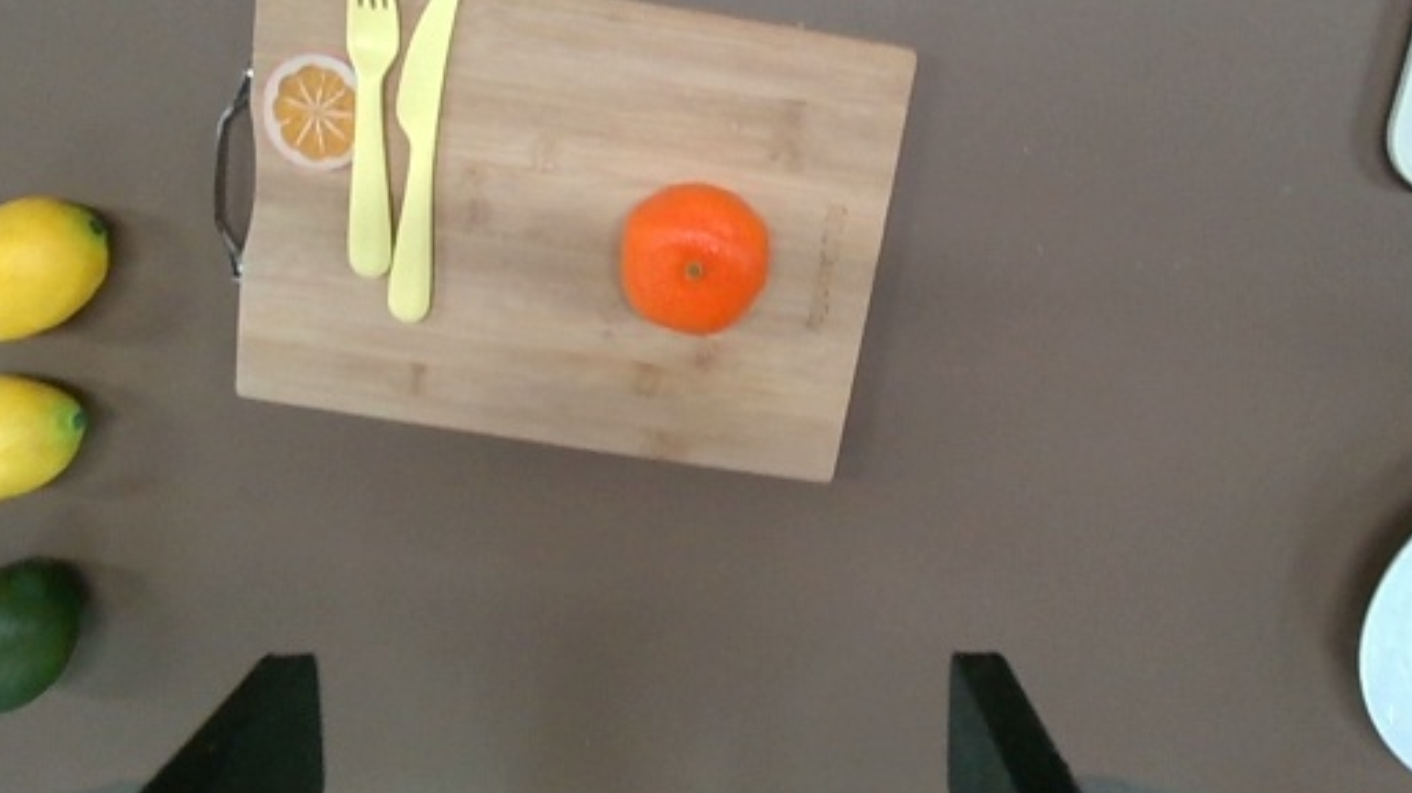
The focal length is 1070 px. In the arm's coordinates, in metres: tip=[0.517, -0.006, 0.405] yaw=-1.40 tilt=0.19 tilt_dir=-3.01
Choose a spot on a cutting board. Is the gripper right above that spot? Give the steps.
Cutting board: pixel (590, 103)
Where the gripper would land: (688, 190)
Gap right in the image ≈ -0.049 m
Gap up in the image ≈ 0.041 m
Image right, in the arm's axes = (cos(yaw), sin(yaw)) = (cos(-1.40), sin(-1.40)) = (0.170, -0.985)
Image up, in the arm's axes = (-sin(yaw), cos(yaw)) = (0.985, 0.170)
Move = gap right × image right + gap up × image up = -0.049 × (0.170, -0.985) + 0.041 × (0.985, 0.170) = (0.032, 0.055) m
Goal = tip + move = (0.517, -0.006) + (0.032, 0.055) = (0.549, 0.049) m
Length of the move = √(0.032² + 0.055²) = 0.064 m
Lined up (within 0.02 m)? 0.064 ≥ 0.02, so no
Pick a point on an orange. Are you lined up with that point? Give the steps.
Orange: pixel (692, 235)
Where the gripper would land: (688, 190)
Gap right in the image ≈ 0.002 m
Gap up in the image ≈ -0.016 m
Image right, in the arm's axes = (cos(yaw), sin(yaw)) = (cos(-1.40), sin(-1.40)) = (0.170, -0.985)
Image up, in the arm's axes = (-sin(yaw), cos(yaw)) = (0.985, 0.170)
Move = gap right × image right + gap up × image up = 0.002 × (0.170, -0.985) + (-0.016) × (0.985, 0.170) = (-0.015, -0.005) m
Goal = tip + move = (0.517, -0.006) + (-0.015, -0.005) = (0.502, -0.011) m
Length of the move = √((-0.015)² + (-0.005)²) = 0.016 m
Lined up (within 0.02 m)? 0.016 < 0.02, so yes
